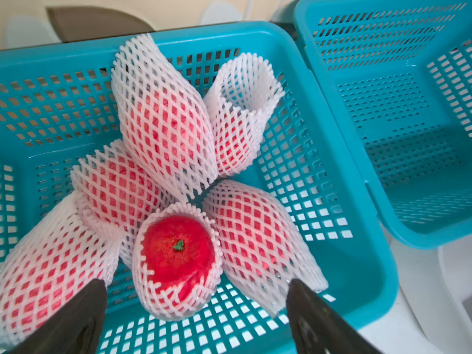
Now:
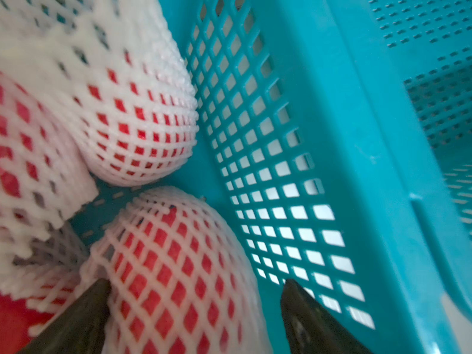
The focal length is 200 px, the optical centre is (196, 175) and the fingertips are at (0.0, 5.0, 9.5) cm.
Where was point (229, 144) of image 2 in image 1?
[266, 164]
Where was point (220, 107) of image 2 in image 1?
[263, 145]
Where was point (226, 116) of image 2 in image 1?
[265, 150]
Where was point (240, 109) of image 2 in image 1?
[274, 147]
